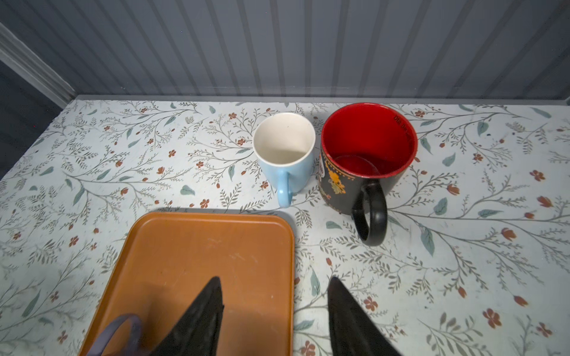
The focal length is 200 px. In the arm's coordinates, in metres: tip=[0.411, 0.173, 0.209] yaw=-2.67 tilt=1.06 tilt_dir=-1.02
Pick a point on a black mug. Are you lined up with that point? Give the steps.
Black mug: pixel (364, 160)
Where the gripper would land, going straight down: (294, 304)
Offset right in the picture ≈ 0.128 m
Offset up in the picture ≈ 0.186 m
Picture right, in the arm's axes = (cos(yaw), sin(yaw)) = (cos(-2.67), sin(-2.67)) = (-0.891, -0.454)
Picture up, in the arm's axes = (-sin(yaw), cos(yaw)) = (0.454, -0.891)
Move = offset right * picture right + offset up * picture up = 0.128 * (-0.891, -0.454) + 0.186 * (0.454, -0.891) = (-0.030, -0.224) m
Target = tip + move = (0.411, 0.173) + (-0.030, -0.224) = (0.381, -0.051) m
Distance to move = sqrt((-0.030)^2 + (-0.224)^2) = 0.226 m
Lined up (within 0.02 m)? 0.226 >= 0.02, so no
